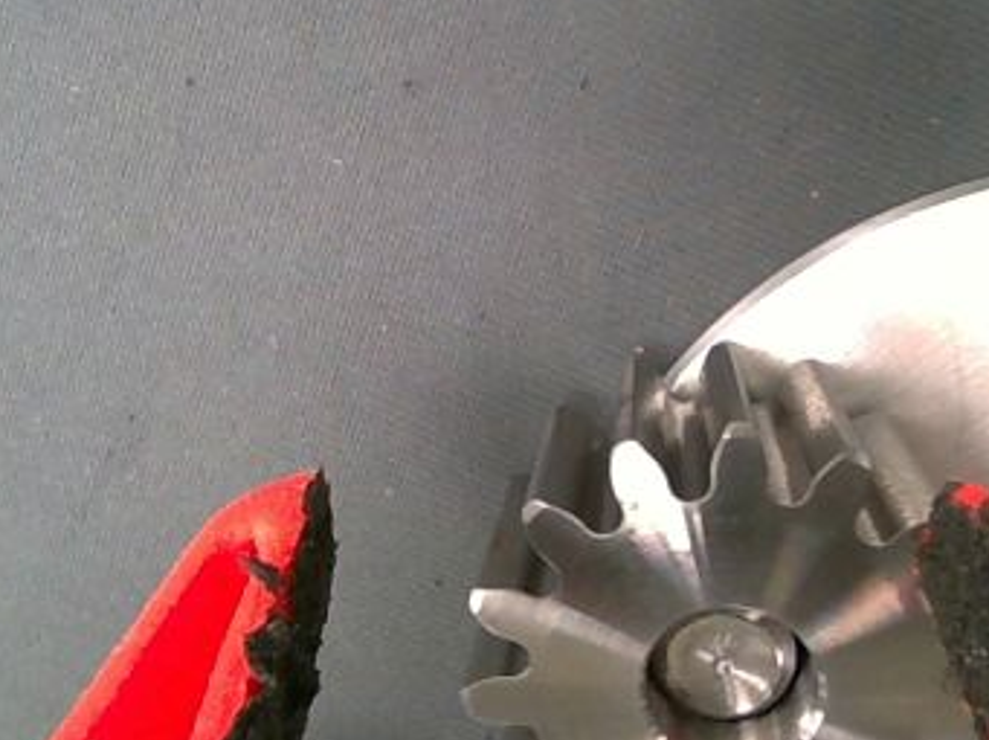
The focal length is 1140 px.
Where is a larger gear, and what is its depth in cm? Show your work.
Position in the image: (717, 703)
Opposite edges: (538, 736), (923, 607)
Size in the image = sqrt((923 - 538)**2 + (736 - 607)**2) = 406 px
Physical size ~ 3.5 cm
Depth = focal length * physical size / size in the image = 1140 * 3.5 / 406 = 9.8 cm
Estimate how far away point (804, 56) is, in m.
0.109
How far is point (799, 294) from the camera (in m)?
0.117
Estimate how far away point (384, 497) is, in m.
0.134
